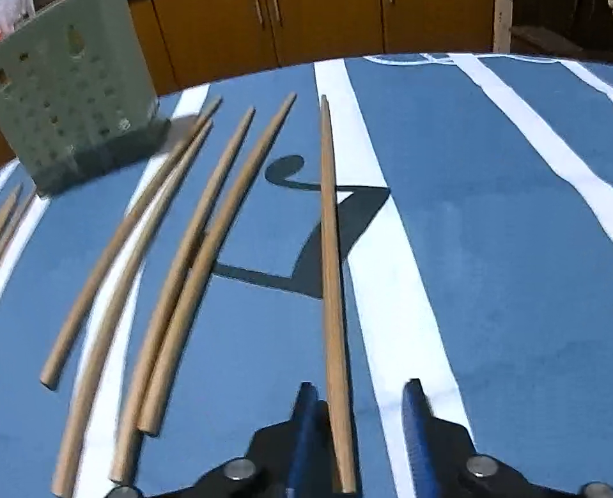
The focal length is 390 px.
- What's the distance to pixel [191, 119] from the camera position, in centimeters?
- About 31.5cm.
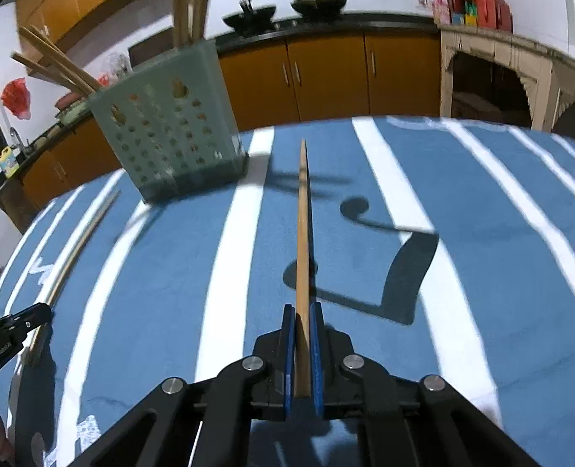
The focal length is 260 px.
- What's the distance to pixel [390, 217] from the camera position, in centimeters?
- About 18.3cm.
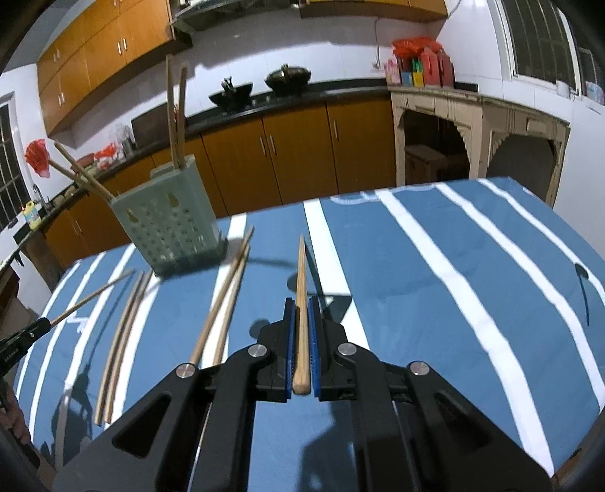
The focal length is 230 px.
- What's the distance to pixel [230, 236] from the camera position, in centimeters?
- About 36.7cm.
